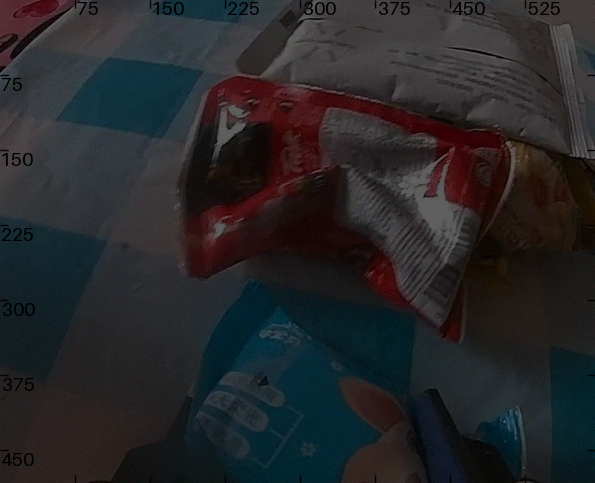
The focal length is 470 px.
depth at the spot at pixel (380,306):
16.0 centimeters
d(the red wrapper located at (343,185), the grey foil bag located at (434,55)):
7.5 centimeters
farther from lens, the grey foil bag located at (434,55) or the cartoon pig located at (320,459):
the grey foil bag
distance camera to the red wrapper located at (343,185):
14.6 centimeters
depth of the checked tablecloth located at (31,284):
14.4 centimeters
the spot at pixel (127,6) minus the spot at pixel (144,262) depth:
10.6 centimeters
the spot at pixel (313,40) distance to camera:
18.2 centimeters
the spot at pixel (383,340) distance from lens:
15.2 centimeters
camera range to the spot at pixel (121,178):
17.7 centimeters
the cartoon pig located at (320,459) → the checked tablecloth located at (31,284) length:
11.5 centimeters
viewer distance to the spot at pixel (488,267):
16.2 centimeters
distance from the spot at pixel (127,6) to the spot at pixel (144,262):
20.1 centimeters
